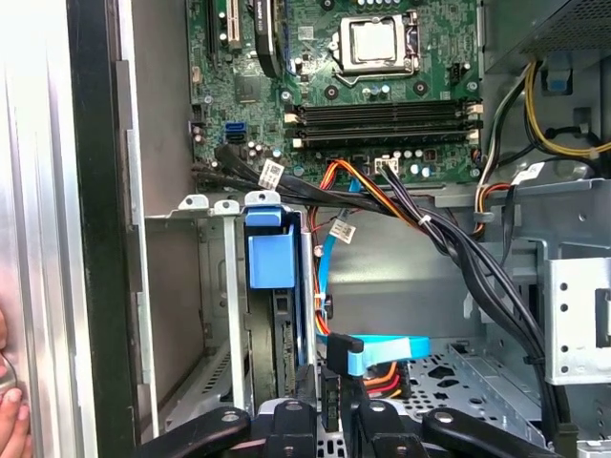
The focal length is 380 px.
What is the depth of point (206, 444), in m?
0.092
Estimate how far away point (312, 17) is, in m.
0.320
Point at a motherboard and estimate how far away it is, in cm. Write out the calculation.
Position in the image: (306, 83)
Endpoints: (191, 92), (478, 92)
Size in the image = 478 − 191 = 287 px
Physical size ≈ 24.5 cm
Depth = focal length × physical size ÷ size in the image = 380 × 24.5 ÷ 287 = 32.4 cm
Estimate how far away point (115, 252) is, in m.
0.171
